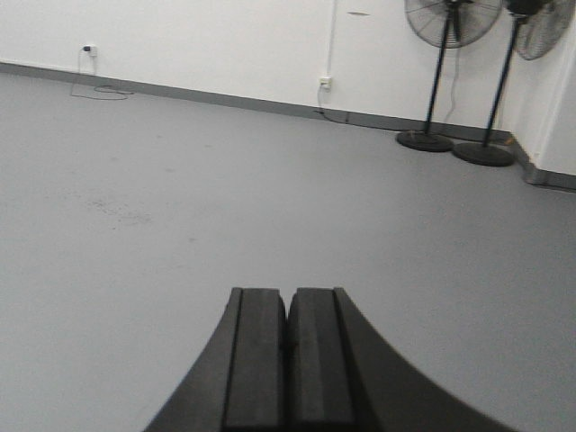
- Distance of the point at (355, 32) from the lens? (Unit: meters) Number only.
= 3.21
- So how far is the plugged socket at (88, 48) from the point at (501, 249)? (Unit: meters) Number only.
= 3.50
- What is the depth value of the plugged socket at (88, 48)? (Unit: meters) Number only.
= 3.77
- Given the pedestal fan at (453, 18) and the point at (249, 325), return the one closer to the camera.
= point at (249, 325)
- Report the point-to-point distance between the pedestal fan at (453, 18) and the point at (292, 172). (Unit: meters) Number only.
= 1.50
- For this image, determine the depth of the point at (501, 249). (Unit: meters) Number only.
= 1.92
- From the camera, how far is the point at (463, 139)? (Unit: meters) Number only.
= 3.25
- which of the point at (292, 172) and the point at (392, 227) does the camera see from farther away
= point at (292, 172)
